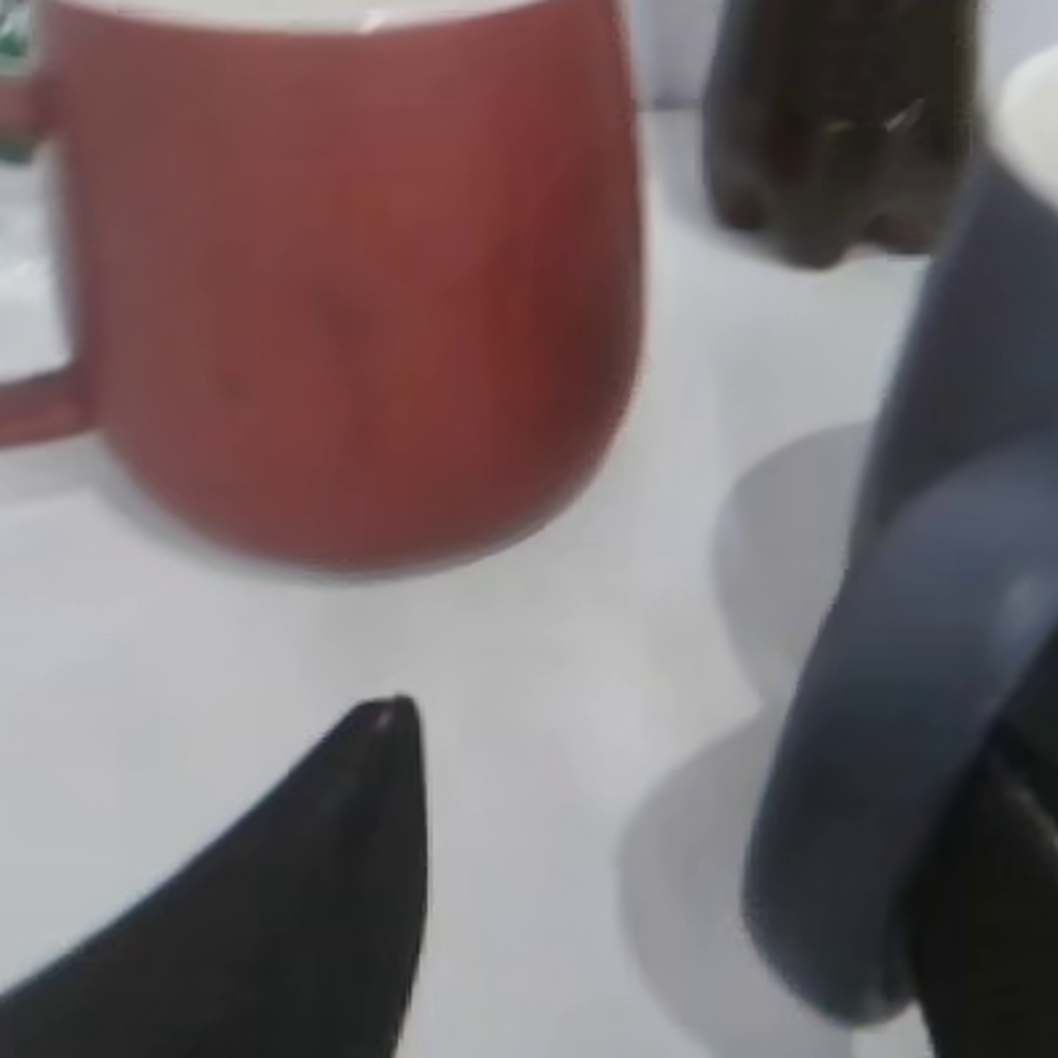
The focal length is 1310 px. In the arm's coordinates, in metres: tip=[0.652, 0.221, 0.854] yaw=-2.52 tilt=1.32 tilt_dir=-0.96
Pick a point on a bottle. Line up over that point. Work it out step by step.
Bottle: pixel (840, 84)
Going straight down, the gripper lands at: (642, 1001)
Error right in the image ~ 0.038 m
Error up in the image ~ 0.179 m
Image right, in the arm's axes = (cos(yaw), sin(yaw)) = (cos(-2.52), sin(-2.52)) = (-0.813, -0.582)
Image up, in the arm's axes = (-sin(yaw), cos(yaw)) = (0.582, -0.813)
Move = error right * image right + error up * image up = 0.038 * (-0.813, -0.582) + 0.179 * (0.582, -0.813) = (0.073, -0.168) m
Goal = tip + move = (0.652, 0.221) + (0.073, -0.168) = (0.725, 0.053) m
Distance to move = sqrt(0.073**2 + (-0.168)**2) = 0.183 m
Lined up already (within 0.02 m)? 0.183 >= 0.02, so no
